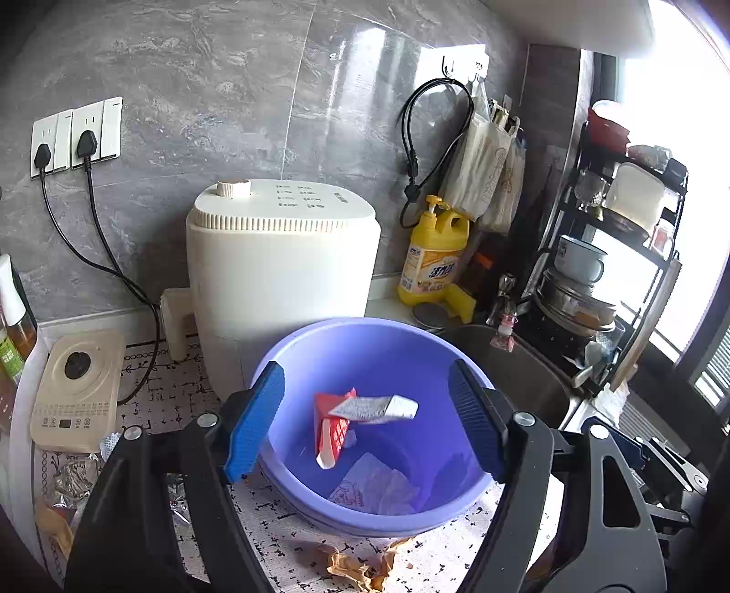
### I want to know how far the surface at (510, 466) is from the camera.
A. 6.1 centimetres
B. 9.8 centimetres
A

### what depth is the surface at (461, 510) at
A. 11.9 centimetres
B. 5.5 centimetres
C. 1.2 centimetres
D. 2.5 centimetres
A

### Tell me the distance between the camera and the surface at (502, 454).
A. 1.9 centimetres
B. 6.6 centimetres
C. 3.5 centimetres
D. 12.5 centimetres
B

### Checking: how far is the surface at (335, 374) from my camera right now?
A. 27.7 centimetres
B. 39.0 centimetres
A

### is the camera less than 30 centimetres away from the surface at (277, 479)
A. Yes
B. No
A

### Estimate the distance from the camera to the surface at (519, 190).
A. 132.5 centimetres
B. 87.0 centimetres
C. 57.2 centimetres
C

### Looking at this photo, what's the depth of the surface at (277, 216)?
A. 39.3 centimetres
B. 134.0 centimetres
C. 21.3 centimetres
D. 72.5 centimetres
C

### I need the actual distance from the surface at (461, 510) to the surface at (277, 216), not the on-screen one.
A. 108.5 centimetres
B. 40.2 centimetres
C. 24.5 centimetres
D. 66.0 centimetres
C

